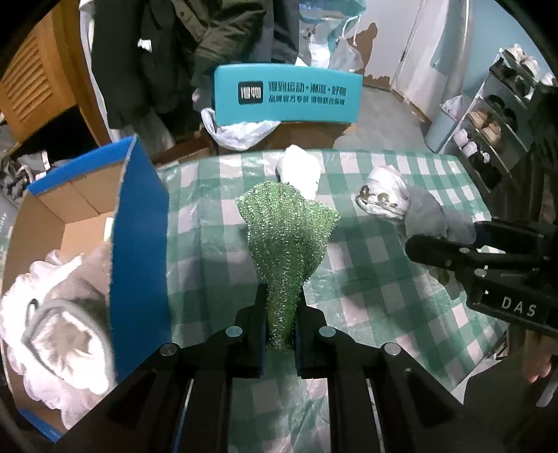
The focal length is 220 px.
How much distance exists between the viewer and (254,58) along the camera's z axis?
0.347m

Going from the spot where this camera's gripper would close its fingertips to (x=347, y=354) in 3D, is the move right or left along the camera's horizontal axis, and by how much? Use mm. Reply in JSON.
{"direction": "right", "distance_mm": 25}

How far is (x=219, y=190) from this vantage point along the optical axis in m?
0.258

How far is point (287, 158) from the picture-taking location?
25.2 cm

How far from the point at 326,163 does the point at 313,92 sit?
0.751ft

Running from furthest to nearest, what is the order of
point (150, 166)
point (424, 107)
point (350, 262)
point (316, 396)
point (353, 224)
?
point (424, 107), point (353, 224), point (350, 262), point (150, 166), point (316, 396)

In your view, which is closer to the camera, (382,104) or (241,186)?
(241,186)

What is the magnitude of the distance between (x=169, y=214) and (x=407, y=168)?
1.298 feet

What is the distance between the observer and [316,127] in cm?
48.0

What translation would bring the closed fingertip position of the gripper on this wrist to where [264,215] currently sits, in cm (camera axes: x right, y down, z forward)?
(-0.8, -4.6, 0.1)

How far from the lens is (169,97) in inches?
14.80

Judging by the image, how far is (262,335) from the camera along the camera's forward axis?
0.080m

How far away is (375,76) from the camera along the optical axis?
4.097 ft

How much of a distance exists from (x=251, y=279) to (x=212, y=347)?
149 millimetres

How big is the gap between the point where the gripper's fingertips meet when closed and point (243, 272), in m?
0.096

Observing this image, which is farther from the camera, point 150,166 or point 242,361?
point 150,166

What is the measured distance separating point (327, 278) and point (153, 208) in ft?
0.687

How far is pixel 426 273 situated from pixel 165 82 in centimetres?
62.6

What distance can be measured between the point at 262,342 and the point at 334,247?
0.198 m

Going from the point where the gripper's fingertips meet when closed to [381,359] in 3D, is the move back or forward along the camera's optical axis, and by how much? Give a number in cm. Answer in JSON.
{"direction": "back", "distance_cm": 6.8}

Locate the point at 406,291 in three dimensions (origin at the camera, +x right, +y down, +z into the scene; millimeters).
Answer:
(171, 75, 243)

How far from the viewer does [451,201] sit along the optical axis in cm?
31.9

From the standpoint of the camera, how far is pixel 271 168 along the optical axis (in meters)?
0.285

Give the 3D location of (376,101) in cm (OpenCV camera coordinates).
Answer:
(71.4, -96.2, 120.7)

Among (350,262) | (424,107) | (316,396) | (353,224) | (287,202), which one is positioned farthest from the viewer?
(424,107)

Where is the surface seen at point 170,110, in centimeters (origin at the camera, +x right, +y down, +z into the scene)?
(-26.0, -30.0, 40.4)

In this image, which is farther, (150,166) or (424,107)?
(424,107)
